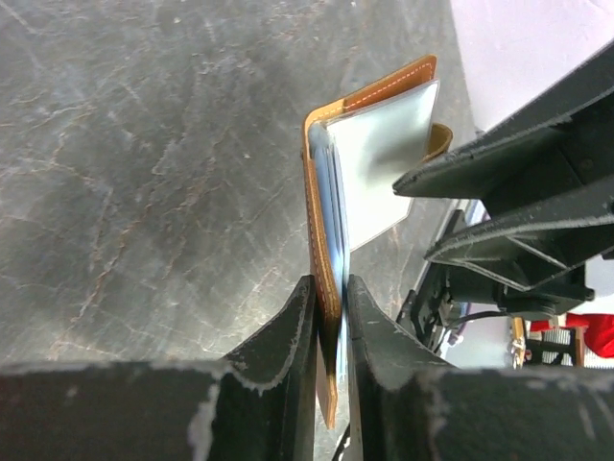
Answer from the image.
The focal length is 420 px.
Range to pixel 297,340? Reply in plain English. The camera is 8.8 cm from pixel 297,340.
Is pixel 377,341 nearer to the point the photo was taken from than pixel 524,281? Yep.
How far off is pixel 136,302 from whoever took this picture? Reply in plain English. Roughly 19.0 cm.
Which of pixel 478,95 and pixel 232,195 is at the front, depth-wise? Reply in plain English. Pixel 232,195, I think.
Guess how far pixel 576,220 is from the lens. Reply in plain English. I'd estimate 16.3 cm.
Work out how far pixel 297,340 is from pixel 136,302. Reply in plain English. About 12.6 cm apart.
